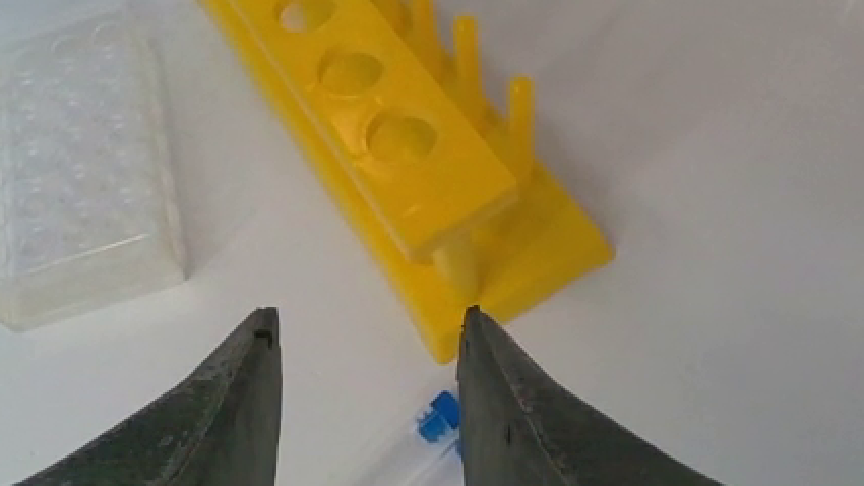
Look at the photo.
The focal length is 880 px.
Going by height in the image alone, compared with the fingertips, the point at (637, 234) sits higher.
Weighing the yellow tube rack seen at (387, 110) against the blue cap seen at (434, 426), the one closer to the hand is the yellow tube rack.
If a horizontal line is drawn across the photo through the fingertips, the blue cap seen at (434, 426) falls below it.
